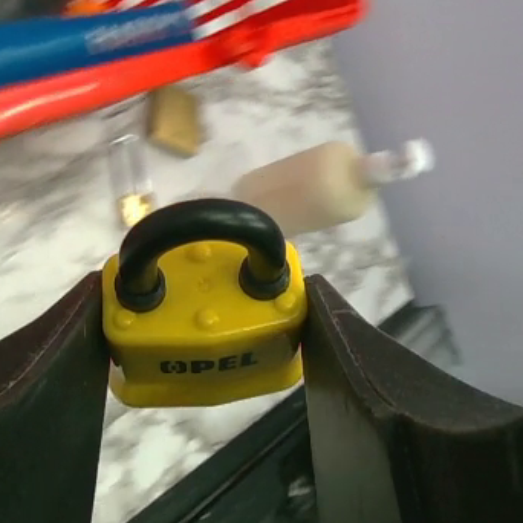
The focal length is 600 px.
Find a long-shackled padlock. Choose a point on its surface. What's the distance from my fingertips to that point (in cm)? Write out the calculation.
Where the fingertips would meet: at (209, 284), depth ≈ 14.9 cm
Long-shackled padlock: at (202, 285), depth ≈ 12.9 cm
Ahead = object depth − fingertip depth = 12.9 − 14.9 = -2.0 cm
Right of the fingertips ≈ -0.1 cm
Down from the fingertips ≈ -0.2 cm
Straight-line distance = √(ahead² + right² + down²) = √((-2.0)² + (-0.1)² + (-0.2)²) = 2.0 cm
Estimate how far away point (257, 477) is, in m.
0.545
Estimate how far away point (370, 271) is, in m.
0.765
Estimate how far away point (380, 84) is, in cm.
83.5
